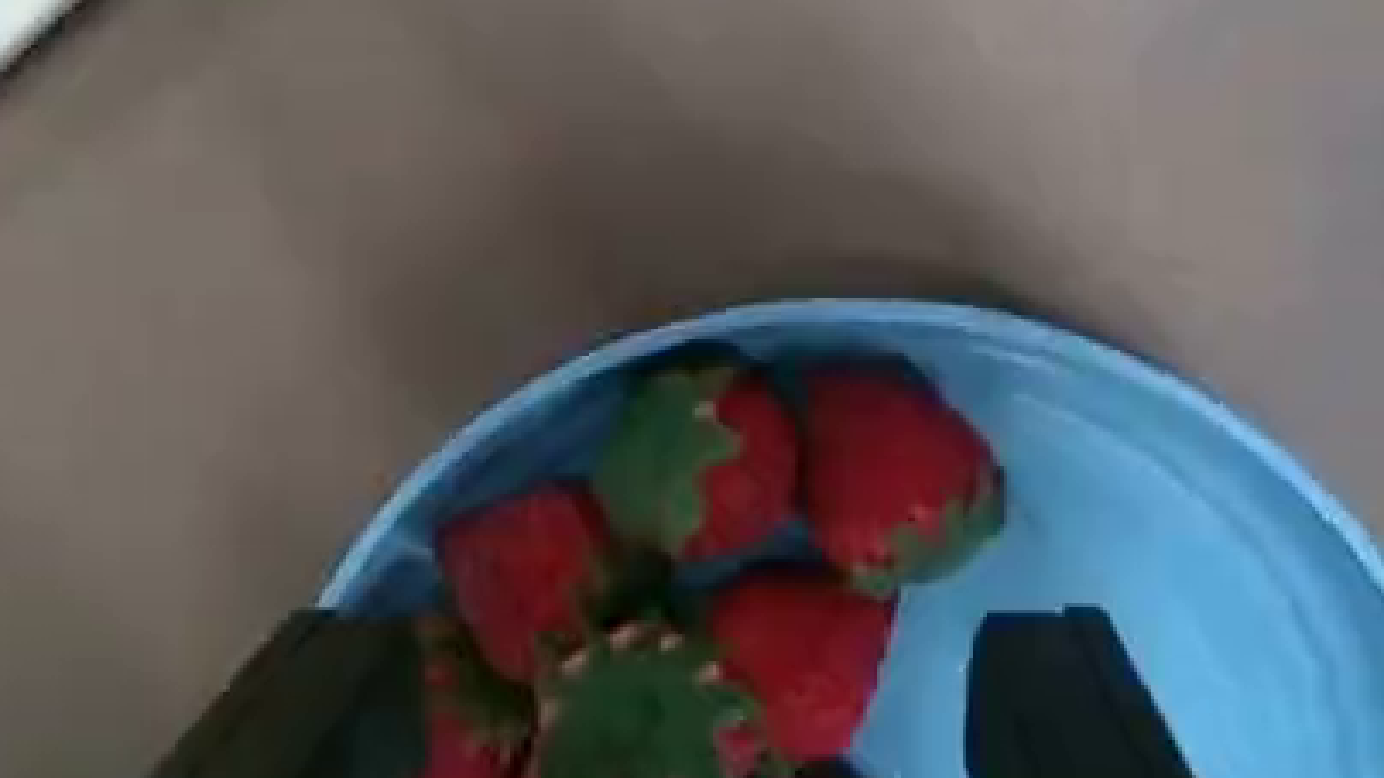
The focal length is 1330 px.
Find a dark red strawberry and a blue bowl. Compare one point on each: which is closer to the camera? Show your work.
Dark red strawberry: pixel (899, 474), depth ≈ 20.0 cm
Blue bowl: pixel (1279, 639), depth ≈ 22.2 cm
Compare the depths: 20.0 < 22.2
Answer: dark red strawberry
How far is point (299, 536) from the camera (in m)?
0.237
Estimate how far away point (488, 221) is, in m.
0.226
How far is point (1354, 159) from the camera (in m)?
0.217
